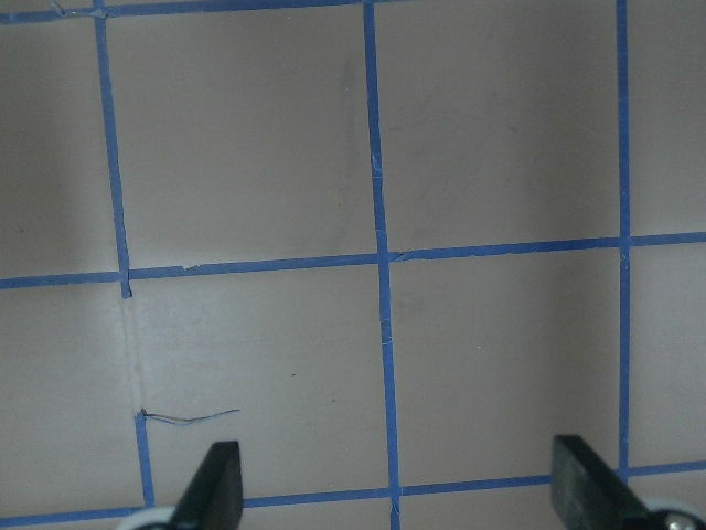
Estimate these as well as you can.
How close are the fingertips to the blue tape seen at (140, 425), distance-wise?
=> Approximately 43 cm
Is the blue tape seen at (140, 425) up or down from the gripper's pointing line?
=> Down
